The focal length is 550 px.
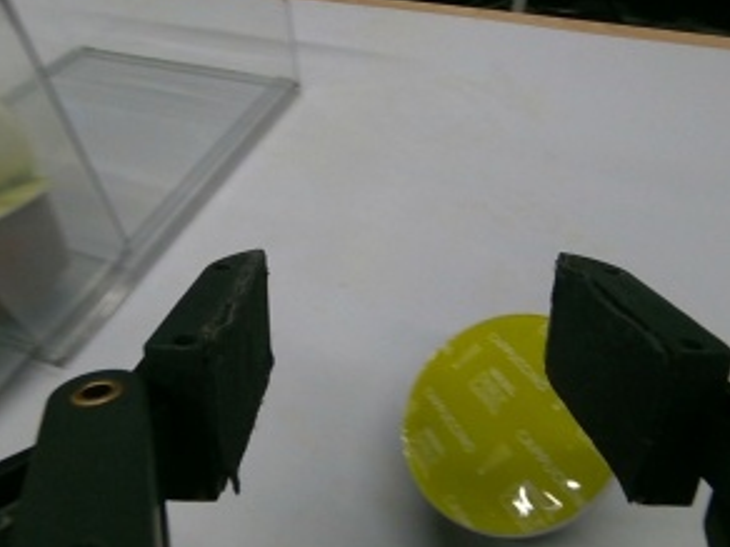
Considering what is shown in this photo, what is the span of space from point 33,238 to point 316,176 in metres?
0.119

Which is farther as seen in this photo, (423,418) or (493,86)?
(493,86)

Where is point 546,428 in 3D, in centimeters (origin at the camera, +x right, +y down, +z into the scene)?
(4.1, 3.5, 12.2)

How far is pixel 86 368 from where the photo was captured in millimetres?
179

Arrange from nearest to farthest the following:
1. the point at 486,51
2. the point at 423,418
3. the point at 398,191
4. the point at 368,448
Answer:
the point at 423,418 < the point at 368,448 < the point at 398,191 < the point at 486,51

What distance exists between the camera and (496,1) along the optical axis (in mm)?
1769

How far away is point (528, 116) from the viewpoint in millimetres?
271

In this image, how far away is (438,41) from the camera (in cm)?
32.6

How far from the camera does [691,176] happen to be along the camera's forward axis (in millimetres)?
236

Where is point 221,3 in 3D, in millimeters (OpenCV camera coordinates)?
(-76, -144, 287)

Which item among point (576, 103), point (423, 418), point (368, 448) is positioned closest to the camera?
point (423, 418)

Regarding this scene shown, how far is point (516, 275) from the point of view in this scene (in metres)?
0.201

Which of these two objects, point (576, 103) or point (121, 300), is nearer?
point (121, 300)

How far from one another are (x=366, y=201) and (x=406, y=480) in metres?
0.120

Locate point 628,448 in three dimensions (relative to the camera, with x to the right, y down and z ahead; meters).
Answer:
(0.038, 0.025, 0.077)

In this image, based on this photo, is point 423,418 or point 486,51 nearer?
point 423,418

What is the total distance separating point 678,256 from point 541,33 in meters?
0.187

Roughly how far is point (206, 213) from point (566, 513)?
0.176 meters

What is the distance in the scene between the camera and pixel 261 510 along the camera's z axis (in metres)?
0.148

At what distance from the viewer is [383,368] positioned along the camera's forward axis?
0.176 meters

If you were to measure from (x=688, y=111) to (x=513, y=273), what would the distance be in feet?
0.493

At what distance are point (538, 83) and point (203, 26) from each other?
0.613 feet

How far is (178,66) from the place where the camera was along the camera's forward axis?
0.311 meters
